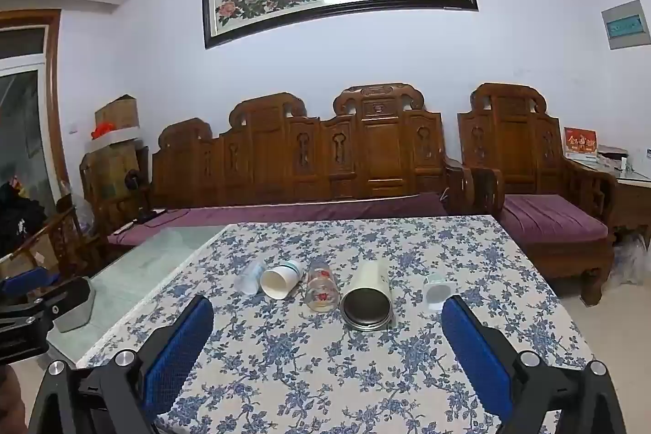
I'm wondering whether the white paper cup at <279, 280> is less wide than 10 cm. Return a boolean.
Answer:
True
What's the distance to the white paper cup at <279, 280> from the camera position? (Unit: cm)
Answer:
About 58.7 cm.
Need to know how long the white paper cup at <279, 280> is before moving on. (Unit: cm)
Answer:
About 9.9 cm.
